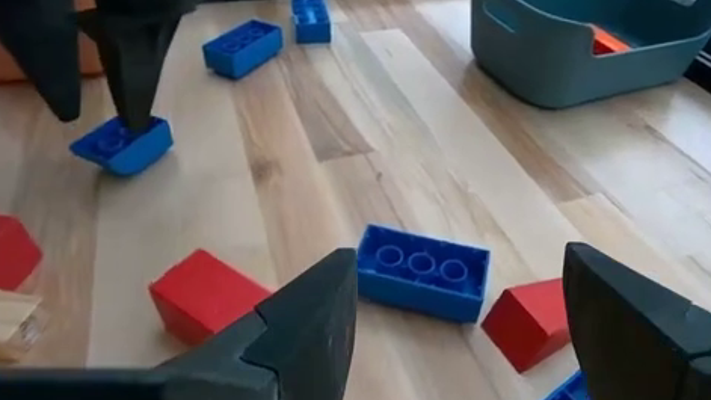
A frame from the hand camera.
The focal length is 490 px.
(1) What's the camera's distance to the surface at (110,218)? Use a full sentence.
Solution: The depth at the surface at (110,218) is 29.0 cm.
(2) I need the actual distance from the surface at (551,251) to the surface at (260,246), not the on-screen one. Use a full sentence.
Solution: The segment joining the surface at (551,251) and the surface at (260,246) has a length of 16.4 cm.
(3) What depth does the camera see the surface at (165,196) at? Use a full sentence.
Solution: The depth of the surface at (165,196) is 30.3 cm.
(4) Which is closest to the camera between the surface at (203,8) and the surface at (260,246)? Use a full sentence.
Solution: Between the surface at (203,8) and the surface at (260,246), the one that comes first in depth is the surface at (260,246).
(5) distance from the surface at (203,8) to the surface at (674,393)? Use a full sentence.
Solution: As the crow flies, the surface at (203,8) to the surface at (674,393) is 54.2 cm.
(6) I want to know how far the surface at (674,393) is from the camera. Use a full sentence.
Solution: Seen from the camera, the surface at (674,393) lies at a depth of 6.0 cm.
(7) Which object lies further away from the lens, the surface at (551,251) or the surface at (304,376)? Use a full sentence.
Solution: Between the surface at (551,251) and the surface at (304,376), the greater distance from the camera belongs to the surface at (551,251).
